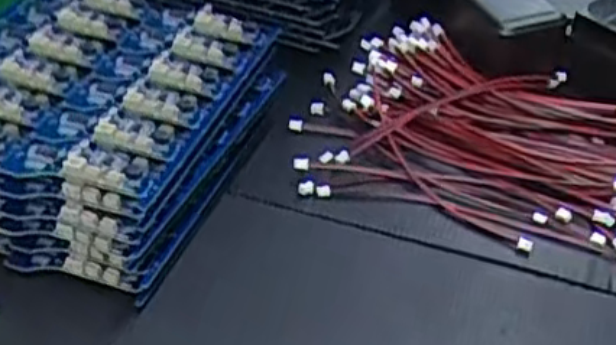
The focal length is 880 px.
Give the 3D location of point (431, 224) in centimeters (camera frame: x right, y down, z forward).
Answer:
(6.3, 2.7, 44.5)

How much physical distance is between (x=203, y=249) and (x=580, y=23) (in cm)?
26.3

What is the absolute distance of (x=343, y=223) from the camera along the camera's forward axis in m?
0.445

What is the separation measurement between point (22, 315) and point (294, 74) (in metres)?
0.208

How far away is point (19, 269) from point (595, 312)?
26.7cm

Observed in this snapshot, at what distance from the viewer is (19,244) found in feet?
1.334

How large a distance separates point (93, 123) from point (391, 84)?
188mm

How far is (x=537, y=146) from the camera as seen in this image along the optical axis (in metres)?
0.475

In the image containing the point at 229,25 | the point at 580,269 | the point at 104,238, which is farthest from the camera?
the point at 229,25

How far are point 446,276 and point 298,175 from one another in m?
0.098

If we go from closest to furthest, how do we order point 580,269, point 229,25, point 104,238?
1. point 104,238
2. point 580,269
3. point 229,25

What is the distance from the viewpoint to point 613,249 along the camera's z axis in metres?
0.433

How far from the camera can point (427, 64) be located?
0.520 meters

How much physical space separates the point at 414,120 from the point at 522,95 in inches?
2.66

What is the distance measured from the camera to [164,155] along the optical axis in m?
0.391

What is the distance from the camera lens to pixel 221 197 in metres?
0.446

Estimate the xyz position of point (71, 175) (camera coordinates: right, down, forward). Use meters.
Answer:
(-0.099, 0.001, 0.375)

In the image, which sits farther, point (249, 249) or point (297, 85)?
point (297, 85)

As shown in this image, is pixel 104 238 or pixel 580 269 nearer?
pixel 104 238

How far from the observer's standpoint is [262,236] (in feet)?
1.429

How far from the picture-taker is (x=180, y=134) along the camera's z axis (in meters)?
0.412

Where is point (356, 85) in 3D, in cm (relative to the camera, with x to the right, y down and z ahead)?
(2.9, -5.1, 52.0)

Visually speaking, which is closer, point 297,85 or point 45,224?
point 45,224
